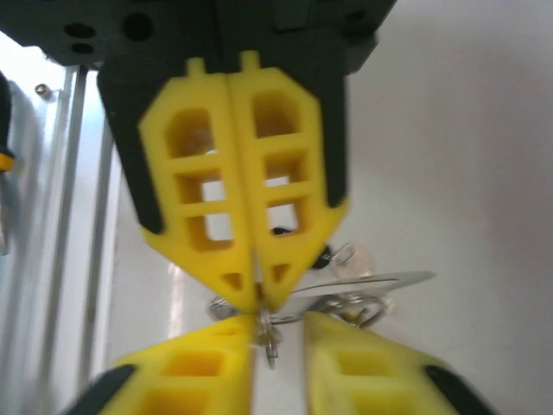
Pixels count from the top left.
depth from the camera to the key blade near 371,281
23.2 cm
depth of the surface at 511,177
23.8 cm
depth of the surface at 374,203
24.3 cm
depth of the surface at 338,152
7.8 cm
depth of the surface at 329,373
6.1 cm
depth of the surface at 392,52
26.6 cm
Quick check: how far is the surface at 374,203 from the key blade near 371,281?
5.5 cm
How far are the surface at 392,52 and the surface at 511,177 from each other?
12.9 cm
